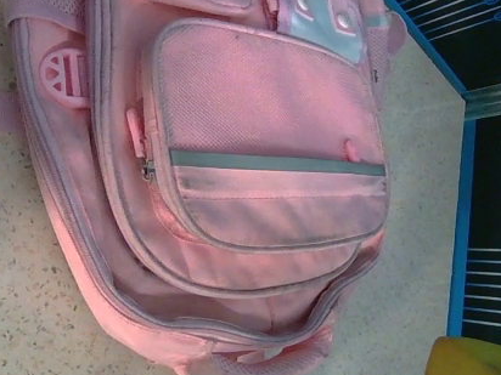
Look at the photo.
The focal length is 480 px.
Sideways adjustment for the bag at column 204, row 43?
right: 0.8 centimetres
Tell me how much farther the gripper must advance to line up with the bag at column 204, row 43.
approx. 23.6 centimetres
Robot, how far forward along the gripper's pointing direction is the puffy zip pocket at column 264, row 162 from your fingertips?
approx. 20.4 centimetres
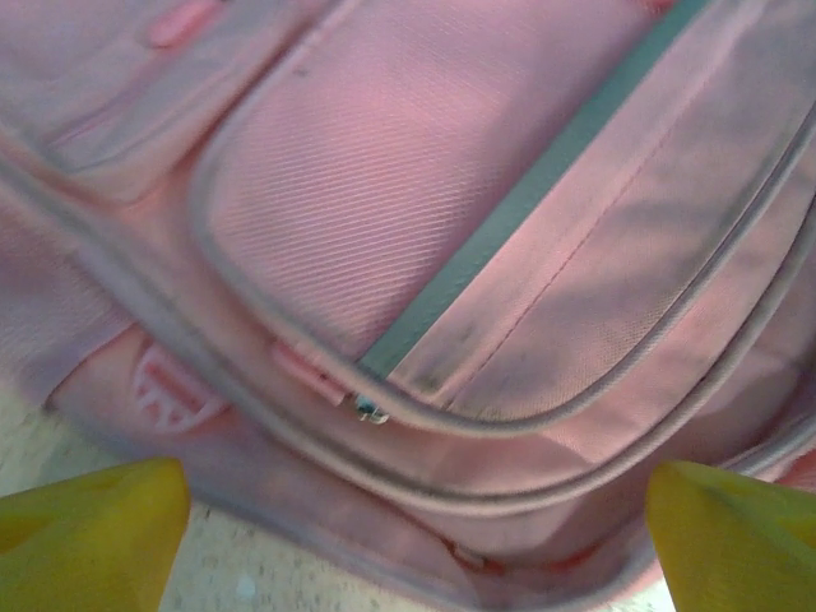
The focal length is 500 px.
Sideways adjustment for the bag at column 426, row 268?
right: 0.3 centimetres
Tell me how much farther the gripper must advance to line up with the bag at column 426, row 268.
approx. 6.7 centimetres
